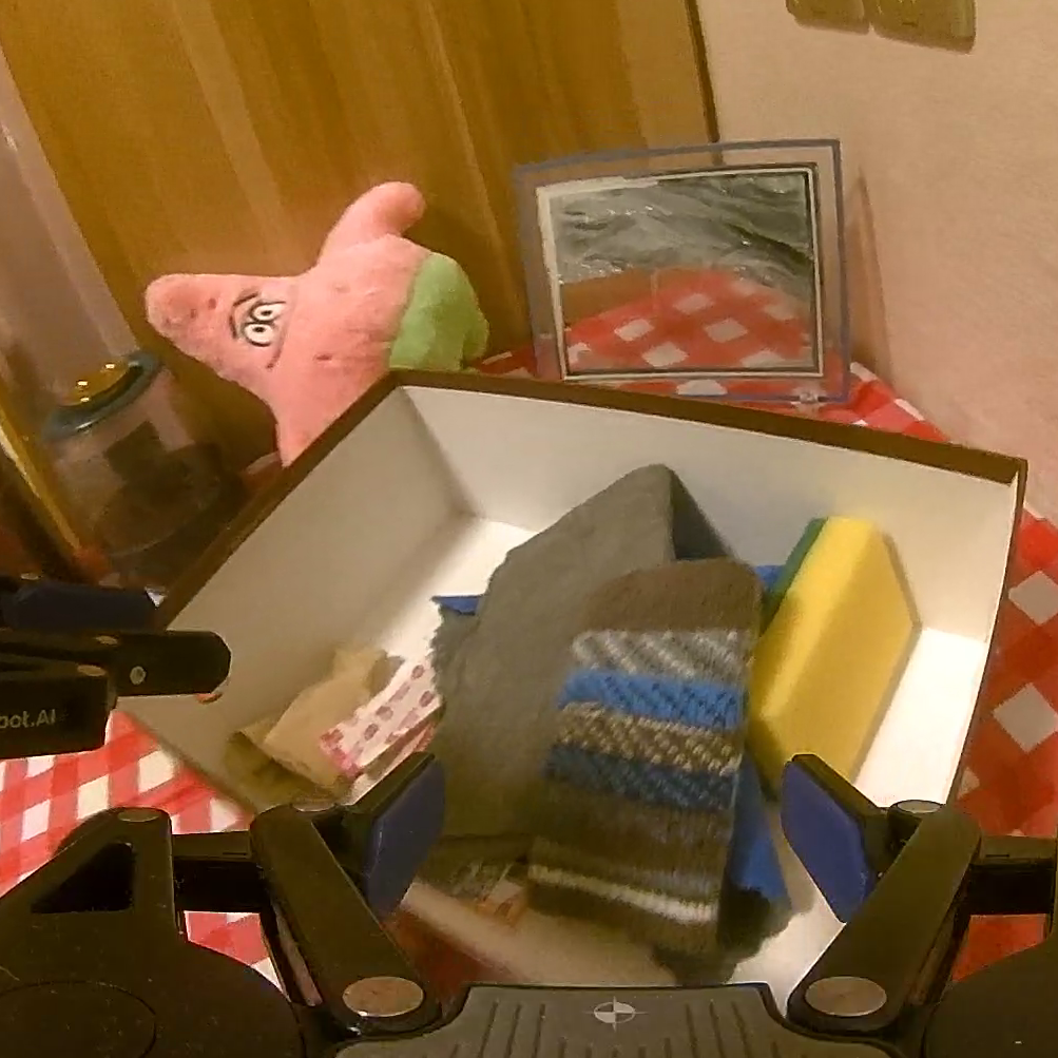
If things can only be pushed leftward in the camera's view, which of the striped knit sock at x=641, y=766 or the pink plush toy should be pushed to widen the gap between them?
the pink plush toy
If the striped knit sock at x=641, y=766 and the sponge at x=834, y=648 traded places in a tray, with the sponge moving to where the striped knit sock at x=641, y=766 is, which way in the image would the sponge move, left or right?
left
From the camera's spot, on which side of the pink plush toy should I tell someone to look for the sponge, right or left?
right
Rotate this image 180 degrees: would the pink plush toy then appear lower than the striped knit sock at x=641, y=766?
yes
Suppose the picture is drawn on a screen starting at its bottom row. Which shows up first, the pink plush toy or the striped knit sock at x=641, y=766?
the striped knit sock
